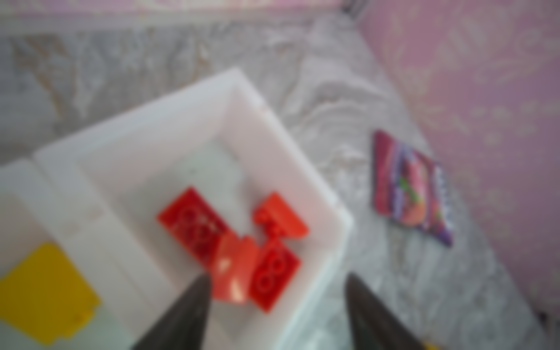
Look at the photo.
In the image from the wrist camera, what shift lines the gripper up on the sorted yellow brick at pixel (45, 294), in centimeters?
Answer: 12.3 cm left; 1.4 cm down.
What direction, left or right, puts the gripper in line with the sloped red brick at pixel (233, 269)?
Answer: Left.
